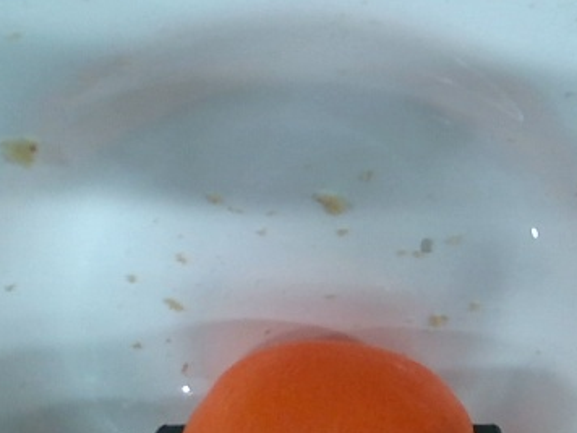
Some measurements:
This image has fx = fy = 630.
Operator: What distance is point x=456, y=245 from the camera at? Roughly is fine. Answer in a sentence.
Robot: Its depth is about 16 centimeters.
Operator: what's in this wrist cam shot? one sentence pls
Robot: A rounded orange object at the bottom edge in front of a shiny, pale bluish-white surface scattered with small yellow-brown bits.
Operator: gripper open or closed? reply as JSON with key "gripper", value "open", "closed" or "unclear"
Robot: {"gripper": "unclear"}
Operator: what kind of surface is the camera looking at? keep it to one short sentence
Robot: It's a glossy, pale bluish-white surface.
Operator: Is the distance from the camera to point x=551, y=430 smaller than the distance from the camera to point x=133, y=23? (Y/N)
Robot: N.
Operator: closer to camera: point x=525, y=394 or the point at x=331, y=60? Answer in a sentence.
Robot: The point at x=331, y=60 is in front.
